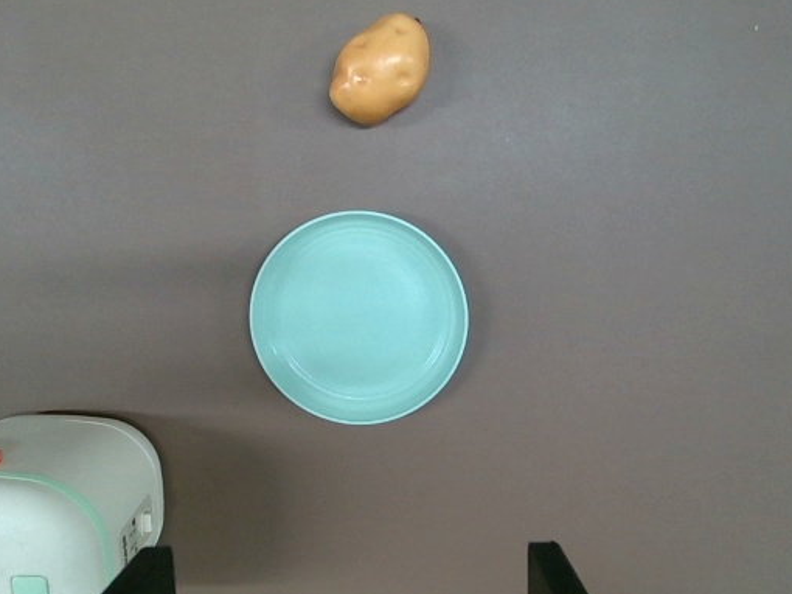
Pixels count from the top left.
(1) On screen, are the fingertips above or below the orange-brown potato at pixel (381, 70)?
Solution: below
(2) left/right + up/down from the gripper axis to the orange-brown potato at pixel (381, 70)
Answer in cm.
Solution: 0.3 cm left / 22.0 cm up
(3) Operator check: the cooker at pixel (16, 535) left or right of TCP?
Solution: left
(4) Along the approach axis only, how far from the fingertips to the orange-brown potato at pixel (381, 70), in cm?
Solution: 35.4 cm
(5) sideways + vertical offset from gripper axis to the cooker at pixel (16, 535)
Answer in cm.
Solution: 26.5 cm left / 12.7 cm down
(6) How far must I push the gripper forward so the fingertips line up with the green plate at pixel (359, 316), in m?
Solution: 0.415 m
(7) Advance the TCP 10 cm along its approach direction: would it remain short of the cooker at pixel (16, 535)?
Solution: yes
